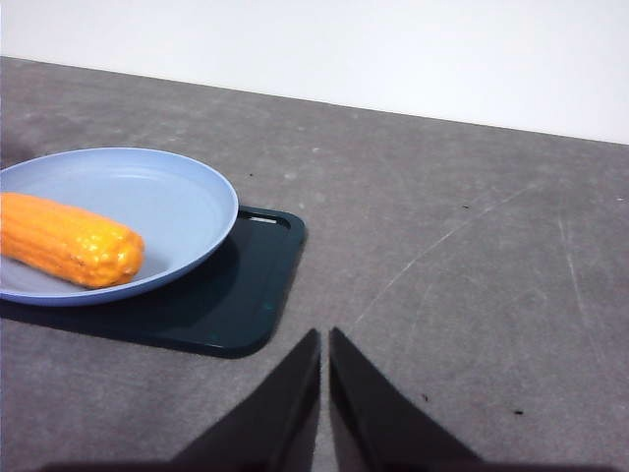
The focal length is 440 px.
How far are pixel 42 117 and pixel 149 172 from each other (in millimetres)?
232

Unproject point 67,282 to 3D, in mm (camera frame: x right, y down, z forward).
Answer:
(-163, 31, 286)

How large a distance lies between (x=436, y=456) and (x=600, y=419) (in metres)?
0.24

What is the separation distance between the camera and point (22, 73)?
66.6 centimetres

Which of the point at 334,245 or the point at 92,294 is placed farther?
the point at 334,245

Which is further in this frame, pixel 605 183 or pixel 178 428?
pixel 605 183

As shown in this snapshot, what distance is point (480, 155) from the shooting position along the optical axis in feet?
1.88

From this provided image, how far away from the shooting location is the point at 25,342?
0.26m

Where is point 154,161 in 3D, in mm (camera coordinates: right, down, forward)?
(-154, -67, 410)

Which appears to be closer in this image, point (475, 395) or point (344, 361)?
point (344, 361)

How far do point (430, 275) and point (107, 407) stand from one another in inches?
9.31

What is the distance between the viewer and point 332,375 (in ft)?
0.34

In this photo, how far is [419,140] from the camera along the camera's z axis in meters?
0.60

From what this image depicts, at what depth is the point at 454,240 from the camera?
395 millimetres

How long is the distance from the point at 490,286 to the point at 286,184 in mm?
220

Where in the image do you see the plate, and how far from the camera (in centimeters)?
(168, 197), 39.5 centimeters

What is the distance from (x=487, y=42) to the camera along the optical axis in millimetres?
617

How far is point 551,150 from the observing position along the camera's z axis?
61.3 cm
